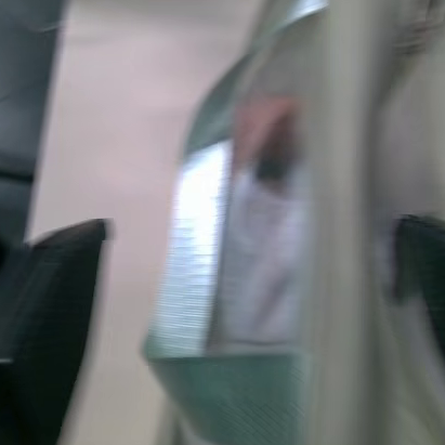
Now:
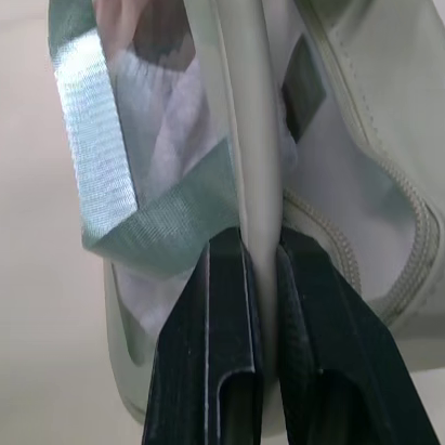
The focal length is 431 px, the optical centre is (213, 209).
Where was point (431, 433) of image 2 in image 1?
on the gripper
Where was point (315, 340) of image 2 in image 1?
out of view
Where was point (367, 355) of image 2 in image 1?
on the gripper
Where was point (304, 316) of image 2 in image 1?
on the gripper
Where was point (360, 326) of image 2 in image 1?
on the gripper
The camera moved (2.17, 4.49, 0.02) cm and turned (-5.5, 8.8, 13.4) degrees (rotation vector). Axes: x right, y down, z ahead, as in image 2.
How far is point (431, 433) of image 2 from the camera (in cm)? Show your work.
Same point in image 1: it moves with the camera, so can't triangulate
Estimated depth ≈ 5.5 cm
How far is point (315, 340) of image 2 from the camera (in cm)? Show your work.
Same point in image 1: out of view, so can't triangulate
Estimated depth ≈ 6.2 cm
